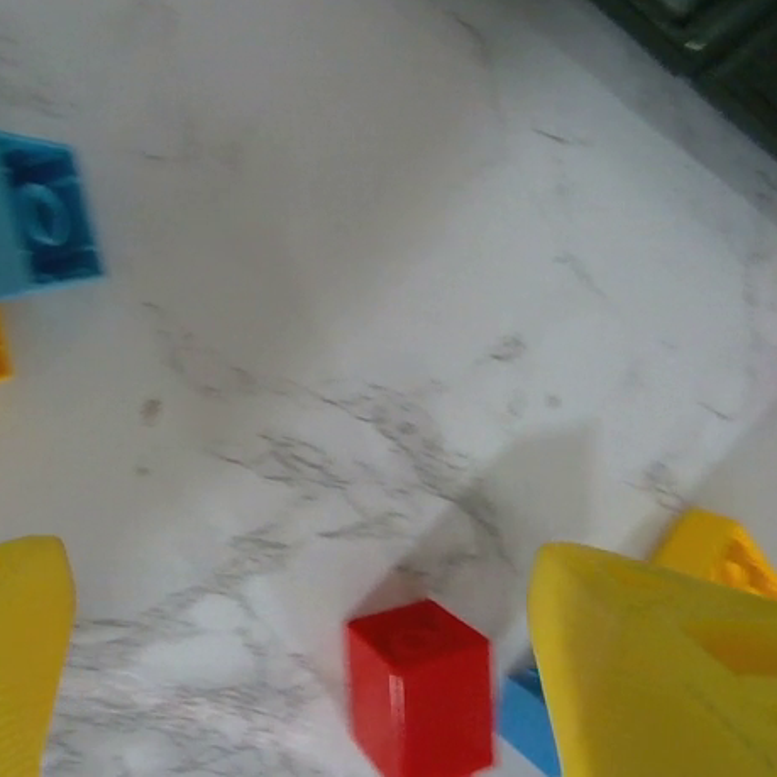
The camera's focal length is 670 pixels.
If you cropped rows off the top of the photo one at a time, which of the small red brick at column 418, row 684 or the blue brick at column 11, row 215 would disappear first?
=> The blue brick.
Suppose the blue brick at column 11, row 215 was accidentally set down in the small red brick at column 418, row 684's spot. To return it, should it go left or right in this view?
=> Left.
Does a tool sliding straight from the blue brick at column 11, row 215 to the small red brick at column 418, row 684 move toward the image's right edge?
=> Yes.
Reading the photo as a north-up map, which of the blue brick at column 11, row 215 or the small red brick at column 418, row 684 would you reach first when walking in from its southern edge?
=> The small red brick.
